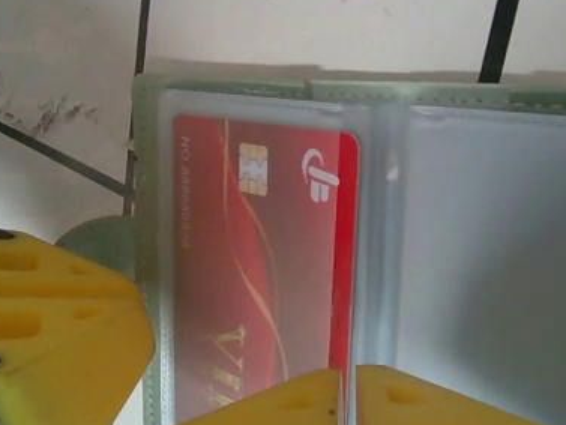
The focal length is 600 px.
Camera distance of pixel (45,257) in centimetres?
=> Somewhere near 14.6cm.
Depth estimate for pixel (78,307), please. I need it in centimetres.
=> It's roughly 13.1cm from the lens.
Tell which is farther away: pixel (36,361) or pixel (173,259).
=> That's pixel (173,259).
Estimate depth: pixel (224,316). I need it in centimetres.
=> The depth is 14.5cm.
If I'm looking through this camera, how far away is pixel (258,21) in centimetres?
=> Maybe 13.5cm.
